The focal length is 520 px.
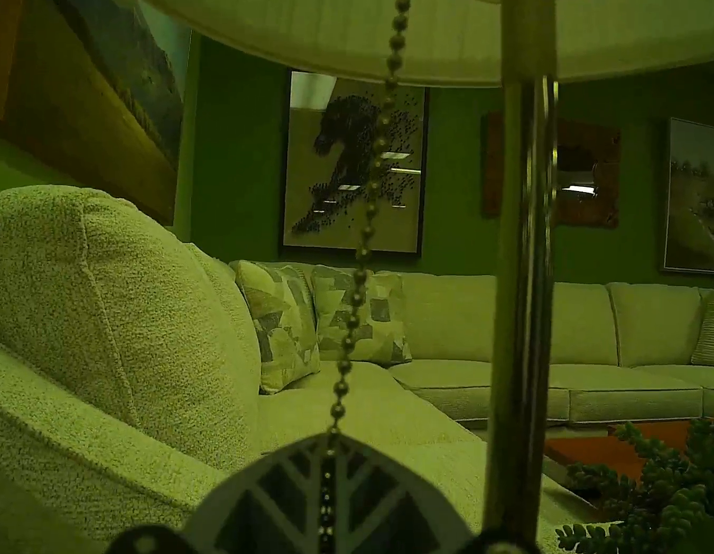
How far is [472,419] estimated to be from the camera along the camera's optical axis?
196.9cm

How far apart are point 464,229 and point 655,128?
1468 mm

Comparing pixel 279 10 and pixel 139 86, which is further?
pixel 139 86

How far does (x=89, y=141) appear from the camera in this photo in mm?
993

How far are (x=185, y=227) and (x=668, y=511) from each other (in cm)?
244.5

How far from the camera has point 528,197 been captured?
0.109 metres

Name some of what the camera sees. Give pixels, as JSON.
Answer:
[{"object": "thin metallic beaded pull chain", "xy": [374, 188]}]

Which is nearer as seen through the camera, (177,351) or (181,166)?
(177,351)

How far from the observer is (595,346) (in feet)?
8.896

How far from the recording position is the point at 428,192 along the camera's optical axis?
285.7 cm

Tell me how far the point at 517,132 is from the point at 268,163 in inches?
106.76

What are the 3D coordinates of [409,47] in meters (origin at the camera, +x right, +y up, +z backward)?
(0.024, 0.099, -0.222)

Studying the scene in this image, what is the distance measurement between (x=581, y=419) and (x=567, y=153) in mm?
1658

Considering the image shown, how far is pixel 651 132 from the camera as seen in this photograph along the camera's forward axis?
316.1 centimetres

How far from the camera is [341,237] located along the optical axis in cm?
273.6

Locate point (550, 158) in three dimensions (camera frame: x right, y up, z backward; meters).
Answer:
(0.041, 0.025, -0.110)

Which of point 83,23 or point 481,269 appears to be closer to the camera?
point 83,23

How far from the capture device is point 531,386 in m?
0.107
